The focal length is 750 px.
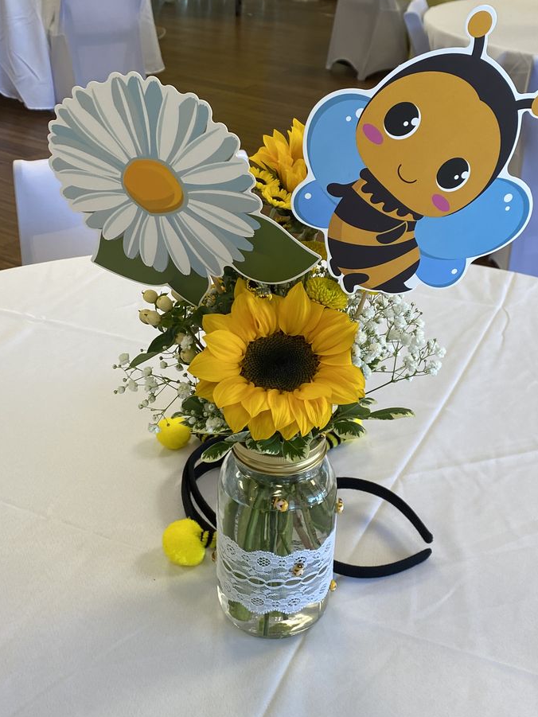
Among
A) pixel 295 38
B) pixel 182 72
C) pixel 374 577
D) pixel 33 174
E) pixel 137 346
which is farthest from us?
pixel 295 38

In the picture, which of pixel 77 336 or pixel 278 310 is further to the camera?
pixel 77 336

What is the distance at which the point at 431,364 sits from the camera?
0.76m

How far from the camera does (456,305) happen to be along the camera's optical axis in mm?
1412

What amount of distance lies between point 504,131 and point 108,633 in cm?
64

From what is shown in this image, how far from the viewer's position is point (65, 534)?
925mm

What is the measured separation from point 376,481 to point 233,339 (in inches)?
18.2

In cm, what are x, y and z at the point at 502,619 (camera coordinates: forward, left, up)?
(83, -26, -29)

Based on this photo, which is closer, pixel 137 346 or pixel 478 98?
pixel 478 98

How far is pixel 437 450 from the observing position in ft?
3.51

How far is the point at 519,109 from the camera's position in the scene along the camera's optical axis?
0.58 meters

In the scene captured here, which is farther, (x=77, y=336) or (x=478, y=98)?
(x=77, y=336)

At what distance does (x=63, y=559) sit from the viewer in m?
0.89

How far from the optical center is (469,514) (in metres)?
0.97

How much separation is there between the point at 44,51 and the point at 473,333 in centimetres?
393

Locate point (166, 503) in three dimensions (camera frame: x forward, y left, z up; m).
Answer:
(0.97, 0.13, -0.19)

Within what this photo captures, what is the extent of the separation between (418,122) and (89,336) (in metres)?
0.84

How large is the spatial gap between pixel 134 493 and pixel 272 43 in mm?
6011

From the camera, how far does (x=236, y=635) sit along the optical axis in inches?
31.9

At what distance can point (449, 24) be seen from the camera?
3186 millimetres

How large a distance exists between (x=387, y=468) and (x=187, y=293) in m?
0.48

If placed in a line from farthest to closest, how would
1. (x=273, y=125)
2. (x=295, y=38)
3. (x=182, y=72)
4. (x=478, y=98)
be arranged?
(x=295, y=38) → (x=182, y=72) → (x=273, y=125) → (x=478, y=98)

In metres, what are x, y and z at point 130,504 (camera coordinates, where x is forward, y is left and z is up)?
(0.97, 0.18, -0.19)
